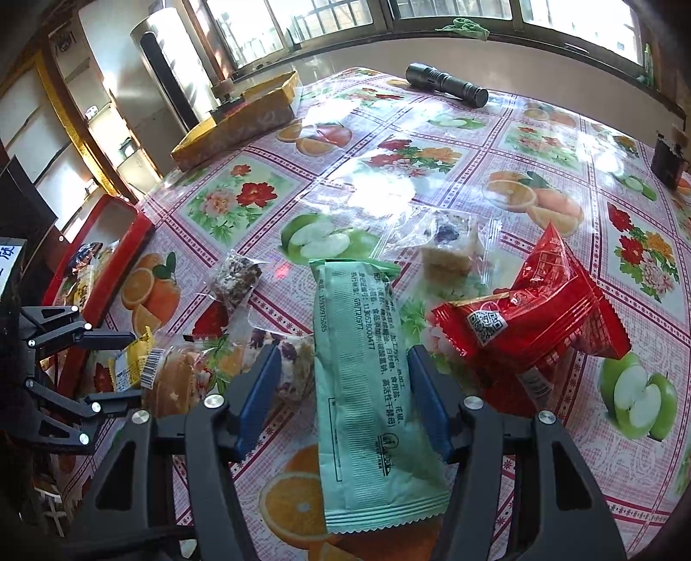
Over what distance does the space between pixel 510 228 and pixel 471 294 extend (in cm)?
6.3

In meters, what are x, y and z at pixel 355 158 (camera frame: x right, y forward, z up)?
(0.013, 0.247, 0.127)

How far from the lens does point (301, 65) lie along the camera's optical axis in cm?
107.6

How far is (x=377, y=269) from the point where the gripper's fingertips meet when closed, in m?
0.05

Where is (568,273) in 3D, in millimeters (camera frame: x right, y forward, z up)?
(93, 80, 5)

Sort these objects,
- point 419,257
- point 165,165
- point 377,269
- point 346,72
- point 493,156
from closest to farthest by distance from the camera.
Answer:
point 377,269
point 419,257
point 493,156
point 346,72
point 165,165

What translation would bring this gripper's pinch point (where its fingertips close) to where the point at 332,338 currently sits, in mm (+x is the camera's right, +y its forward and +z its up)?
(-6, -13, 13)

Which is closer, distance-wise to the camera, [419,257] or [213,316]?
[419,257]

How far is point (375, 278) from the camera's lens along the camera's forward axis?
13.0cm

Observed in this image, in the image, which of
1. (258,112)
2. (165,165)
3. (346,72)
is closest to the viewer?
(258,112)

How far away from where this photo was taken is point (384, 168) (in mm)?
225

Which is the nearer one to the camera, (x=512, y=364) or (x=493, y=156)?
(x=512, y=364)

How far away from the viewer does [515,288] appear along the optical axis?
0.11 metres

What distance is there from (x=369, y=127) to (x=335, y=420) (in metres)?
0.29

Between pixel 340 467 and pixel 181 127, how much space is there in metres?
2.09

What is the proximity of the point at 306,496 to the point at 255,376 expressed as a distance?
0.226 ft

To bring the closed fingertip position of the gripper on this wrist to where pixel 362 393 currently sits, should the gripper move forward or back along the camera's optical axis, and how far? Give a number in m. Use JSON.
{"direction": "back", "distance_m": 0.029}

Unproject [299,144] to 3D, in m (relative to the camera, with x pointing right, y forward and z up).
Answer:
(-0.048, 0.262, 0.154)

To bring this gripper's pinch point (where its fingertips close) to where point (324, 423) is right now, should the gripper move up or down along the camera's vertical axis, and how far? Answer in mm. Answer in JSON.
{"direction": "down", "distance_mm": 20}

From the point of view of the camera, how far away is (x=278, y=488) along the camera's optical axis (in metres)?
0.10

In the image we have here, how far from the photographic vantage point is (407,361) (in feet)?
0.35

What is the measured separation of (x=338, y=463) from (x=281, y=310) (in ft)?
0.33

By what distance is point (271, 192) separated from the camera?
0.771ft

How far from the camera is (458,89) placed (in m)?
0.29

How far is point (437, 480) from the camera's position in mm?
78

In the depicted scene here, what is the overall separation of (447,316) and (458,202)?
0.339 feet

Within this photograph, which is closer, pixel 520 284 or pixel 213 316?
pixel 520 284
